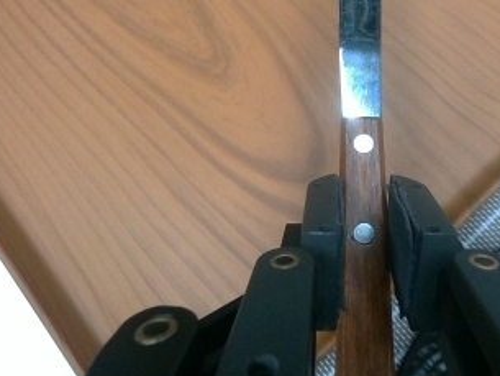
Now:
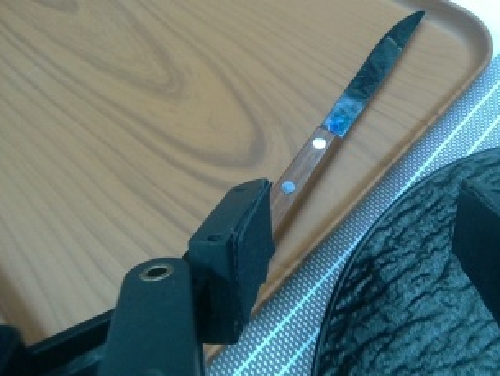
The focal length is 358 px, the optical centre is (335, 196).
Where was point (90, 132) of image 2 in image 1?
[129, 121]
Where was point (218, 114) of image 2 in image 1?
[271, 107]
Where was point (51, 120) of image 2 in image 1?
[87, 103]
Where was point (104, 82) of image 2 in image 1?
[139, 54]
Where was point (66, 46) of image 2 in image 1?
[93, 0]
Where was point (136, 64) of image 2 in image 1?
[174, 30]
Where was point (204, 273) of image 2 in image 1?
on the gripper
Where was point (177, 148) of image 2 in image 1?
[225, 150]
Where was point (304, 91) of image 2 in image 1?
hidden
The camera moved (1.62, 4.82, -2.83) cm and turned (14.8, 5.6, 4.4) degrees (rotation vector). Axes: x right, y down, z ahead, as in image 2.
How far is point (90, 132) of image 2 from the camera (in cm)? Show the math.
In image 1: (129, 121)
Lens distortion: small
With the camera's turn undone = (129, 121) rotated by (-14.8, -5.6, -4.4) degrees = (81, 231)
Shift in y = 231 - 132 = 99 px
Pixels from centre = 231 - 196 = 35 px
Depth = (focal length * move down - pixels from centre * move ahead) / shift = (358 * 4.82 - 35 * (-2.83)) / 99 = (1725.56 - (-99.05)) / 99 = 1824.61 / 99 = 18.4 cm
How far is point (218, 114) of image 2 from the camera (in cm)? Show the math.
In image 1: (271, 107)
Lens distortion: small
With the camera's turn undone = (271, 107) rotated by (-14.8, -5.6, -4.4) degrees = (233, 207)
Shift in y = 207 - 114 = 93 px
Pixels from centre = 207 - 196 = 11 px
Depth = (focal length * move down - pixels from centre * move ahead) / shift = (358 * 4.82 - 11 * (-2.83)) / 93 = (1725.56 - (-31.13)) / 93 = 1756.69 / 93 = 18.9 cm
